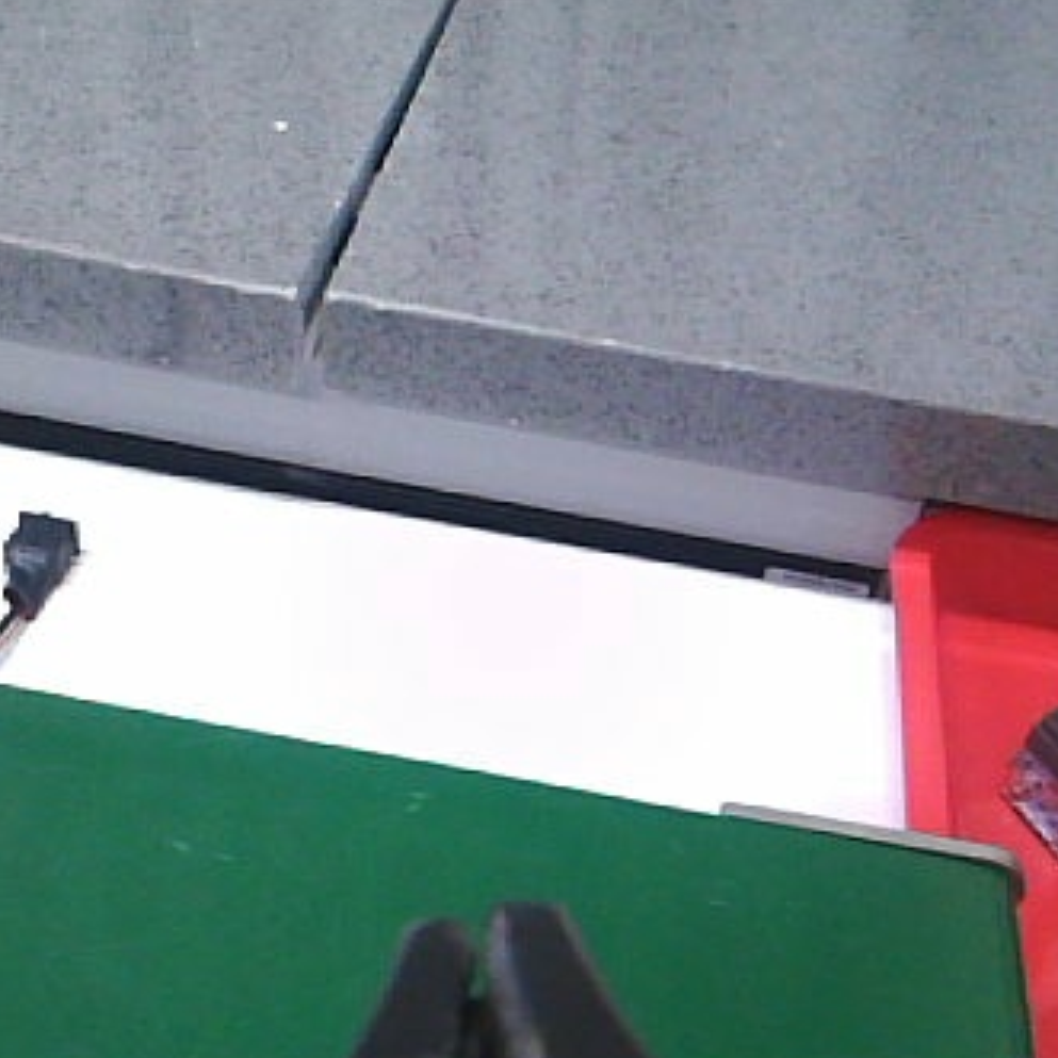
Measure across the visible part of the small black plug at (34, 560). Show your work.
Physical size: about 3.4 cm
Edge pixels: (12, 601), (57, 520)
Size in pixels = sqrt((57 - 12)^2 + (601 - 520)^2) = 93 px
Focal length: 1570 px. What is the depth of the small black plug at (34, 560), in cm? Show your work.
Depth = focal length * physical size / size in pixels = 1570 * 3.4 / 93 = 57.4 cm
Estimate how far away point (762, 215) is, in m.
0.590
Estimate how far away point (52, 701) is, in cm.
41.4
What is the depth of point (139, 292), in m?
0.532
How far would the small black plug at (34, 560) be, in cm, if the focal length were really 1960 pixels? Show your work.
Depth = focal length * physical size / size in pixels = 1960 * 3.4 / 93 = 71.7 cm
